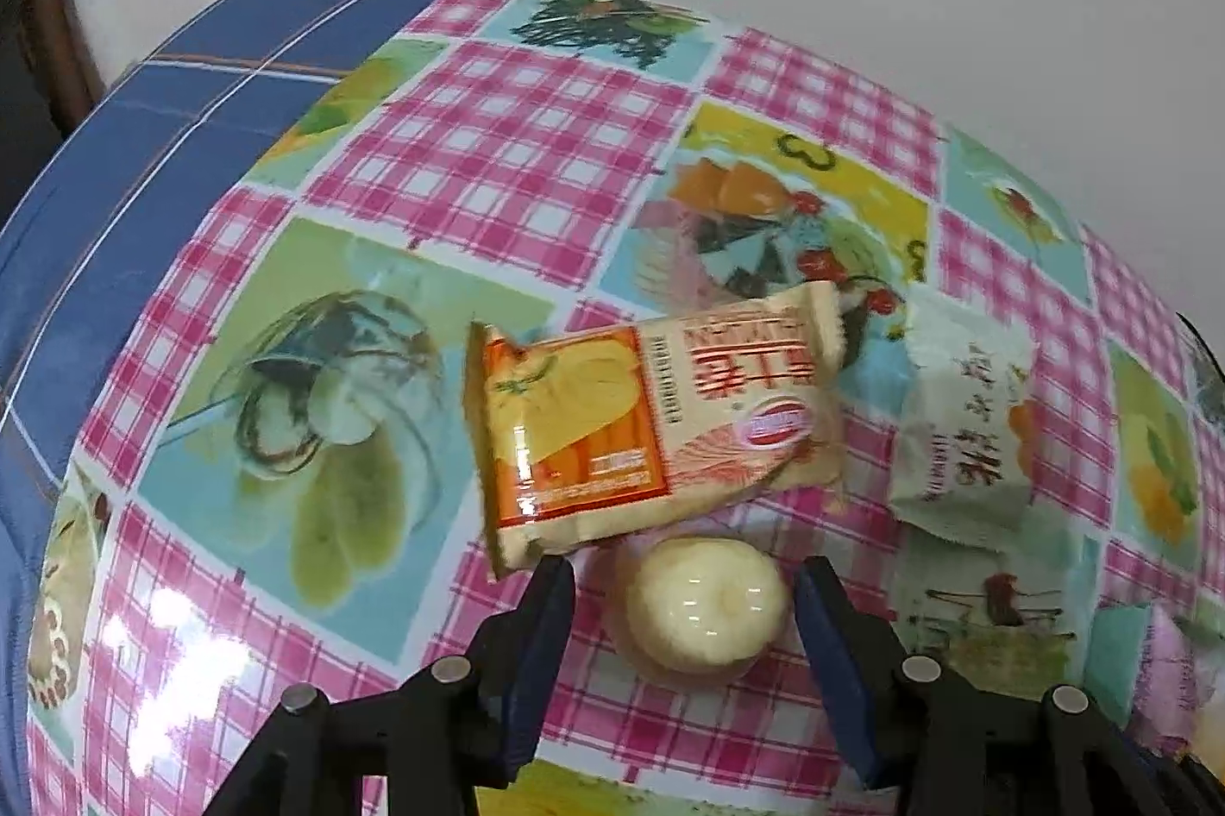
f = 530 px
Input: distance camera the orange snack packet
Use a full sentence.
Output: The orange snack packet is at a depth of 12.2 cm.
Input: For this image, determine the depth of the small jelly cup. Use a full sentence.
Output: Relative to the camera, the small jelly cup sits at a depth of 9.9 cm.
